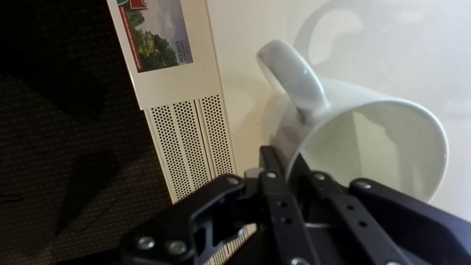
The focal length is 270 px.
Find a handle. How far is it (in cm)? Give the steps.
Location: (283, 64)
Edges: (283, 87), (308, 65)
Size in the image = √((308 − 283)² + (87 − 65)²) = 33 px
Actual size ≈ 1.7 cm
Depth = focal length × actual size / size in the image = 270 × 1.7 / 33 = 13.9 cm
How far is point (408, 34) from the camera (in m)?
0.217
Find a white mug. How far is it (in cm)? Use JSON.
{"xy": [363, 133], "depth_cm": 20.2}
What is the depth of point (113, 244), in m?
1.283
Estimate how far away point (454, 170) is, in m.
0.281
